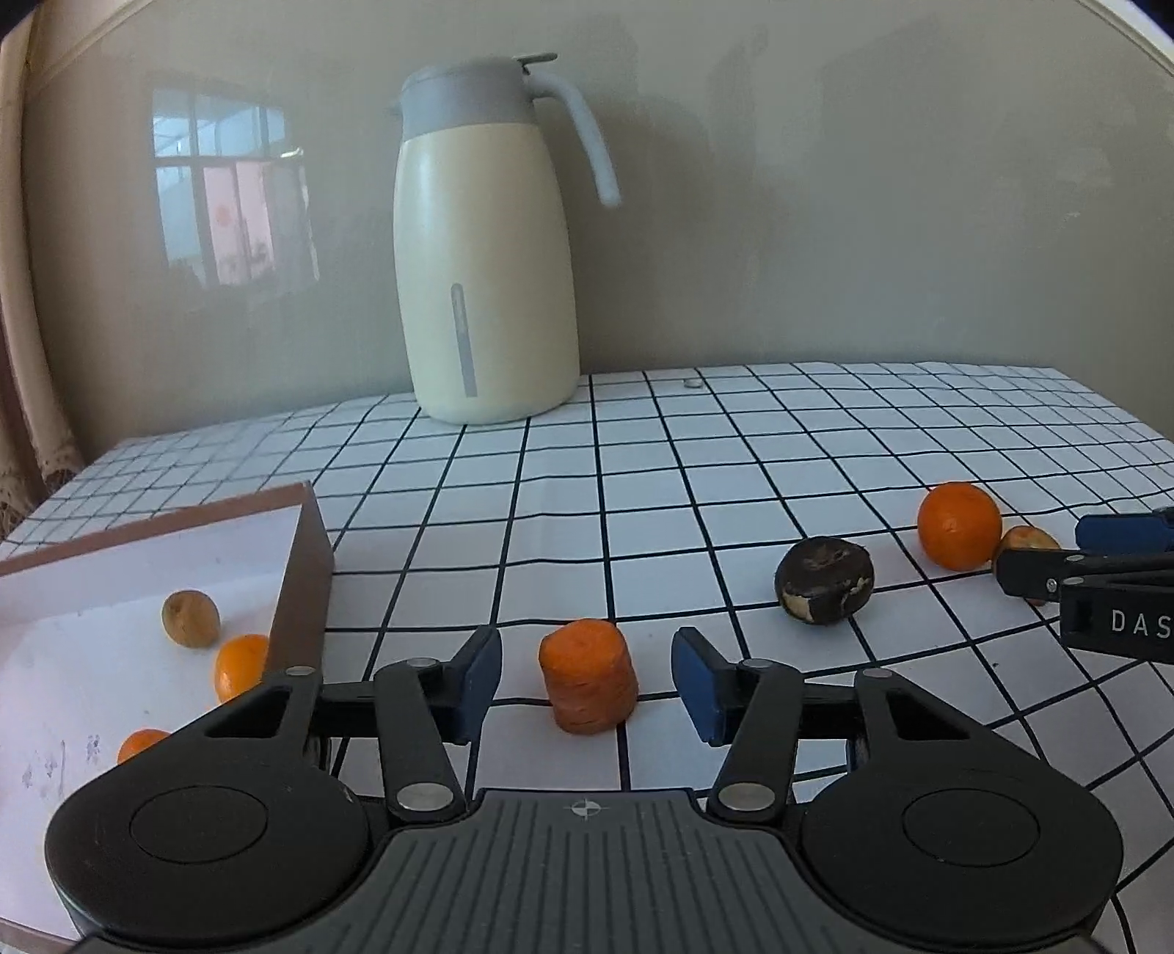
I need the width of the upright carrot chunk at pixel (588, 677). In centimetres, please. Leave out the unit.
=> 2.7
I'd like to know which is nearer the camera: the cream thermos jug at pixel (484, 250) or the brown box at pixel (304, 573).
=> brown box
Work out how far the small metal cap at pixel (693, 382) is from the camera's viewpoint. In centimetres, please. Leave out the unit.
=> 43.4
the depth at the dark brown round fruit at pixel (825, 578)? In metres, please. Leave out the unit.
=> 0.184
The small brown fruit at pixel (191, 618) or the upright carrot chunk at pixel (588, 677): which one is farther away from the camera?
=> small brown fruit
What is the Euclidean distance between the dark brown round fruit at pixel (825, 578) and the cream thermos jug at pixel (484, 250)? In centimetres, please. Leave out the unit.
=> 28.5
